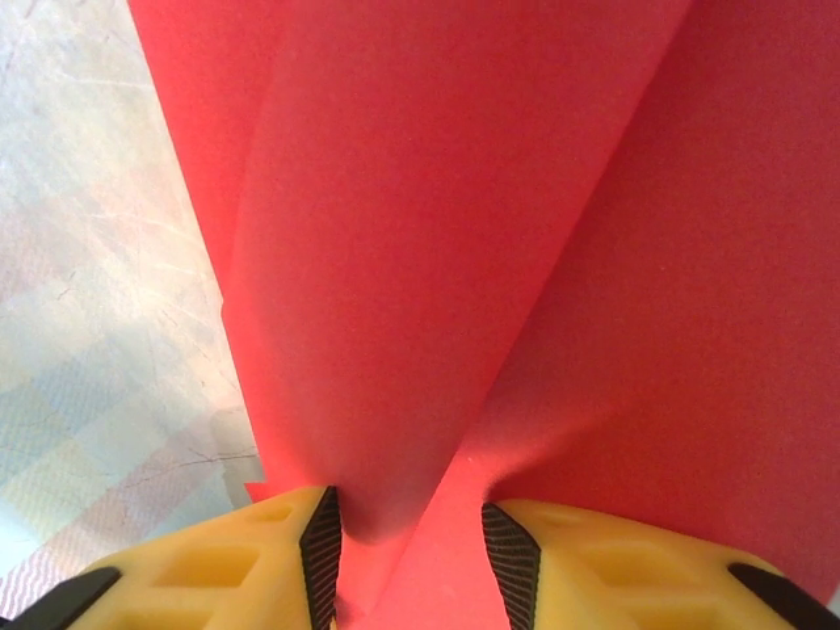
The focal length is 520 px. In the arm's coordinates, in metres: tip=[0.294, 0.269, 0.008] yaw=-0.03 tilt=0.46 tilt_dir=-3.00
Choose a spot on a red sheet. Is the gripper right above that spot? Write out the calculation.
Red sheet: pixel (395, 163)
Going straight down, the gripper lands at: (422, 511)
Gap right in the image ≈ -0.001 m
Gap up in the image ≈ 0.063 m
Image right, in the arm's axes = (cos(yaw), sin(yaw)) = (cos(-0.03), sin(-0.03)) = (1.000, -0.030)
Image up, in the arm's axes = (-sin(yaw), cos(yaw)) = (0.030, 1.000)
Move = gap right · image right + gap up · image up = -0.001 · (1.000, -0.030) + 0.063 · (0.030, 1.000) = (0.001, 0.063) m
Goal = tip + move = (0.294, 0.269) + (0.001, 0.063) = (0.295, 0.332) m
Length of the move = √(0.001² + 0.063²) = 0.063 m
Lined up (within 0.02 m)? 0.063 ≥ 0.02, so no
